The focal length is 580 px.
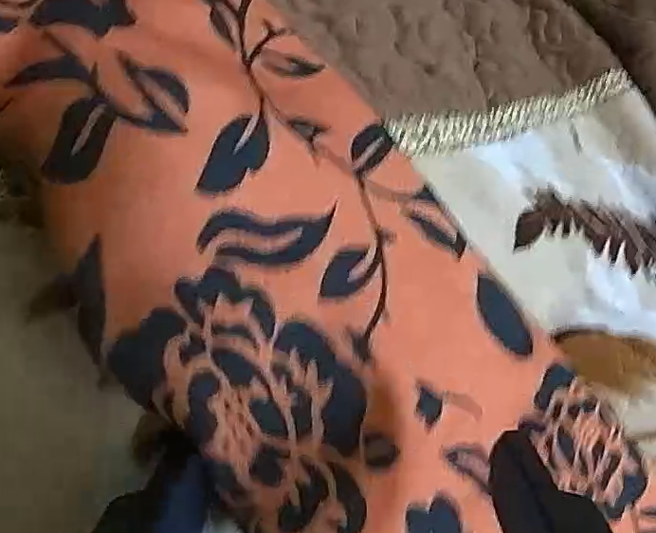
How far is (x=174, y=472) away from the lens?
9.8 centimetres

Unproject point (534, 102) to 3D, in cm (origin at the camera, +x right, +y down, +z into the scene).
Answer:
(12.0, -9.7, 32.0)

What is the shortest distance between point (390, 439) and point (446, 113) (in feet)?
0.579

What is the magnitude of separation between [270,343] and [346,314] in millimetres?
18

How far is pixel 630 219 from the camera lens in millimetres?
358

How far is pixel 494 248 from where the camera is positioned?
0.238m

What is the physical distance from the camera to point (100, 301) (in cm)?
10.7

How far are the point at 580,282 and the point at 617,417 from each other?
7.7 centimetres

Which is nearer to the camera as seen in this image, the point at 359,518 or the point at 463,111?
the point at 359,518

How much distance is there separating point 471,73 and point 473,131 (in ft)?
0.126

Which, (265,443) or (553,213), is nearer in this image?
(265,443)

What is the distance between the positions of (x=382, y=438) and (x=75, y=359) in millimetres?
64

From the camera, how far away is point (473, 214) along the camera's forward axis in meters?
0.238

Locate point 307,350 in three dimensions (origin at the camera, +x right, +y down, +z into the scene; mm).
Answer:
(-4, 17, 115)

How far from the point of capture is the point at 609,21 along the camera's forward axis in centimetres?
35.4

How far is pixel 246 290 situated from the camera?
0.113 m

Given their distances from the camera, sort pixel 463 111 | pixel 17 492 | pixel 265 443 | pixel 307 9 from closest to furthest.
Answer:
pixel 17 492 → pixel 265 443 → pixel 307 9 → pixel 463 111

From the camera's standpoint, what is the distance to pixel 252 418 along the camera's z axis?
4.34 inches

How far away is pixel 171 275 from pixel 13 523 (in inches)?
2.16

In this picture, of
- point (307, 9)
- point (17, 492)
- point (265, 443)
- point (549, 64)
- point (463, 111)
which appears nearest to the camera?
point (17, 492)

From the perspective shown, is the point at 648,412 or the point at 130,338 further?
the point at 648,412

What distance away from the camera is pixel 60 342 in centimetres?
10.7

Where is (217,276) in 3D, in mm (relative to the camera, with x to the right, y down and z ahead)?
(-21, 2, 111)
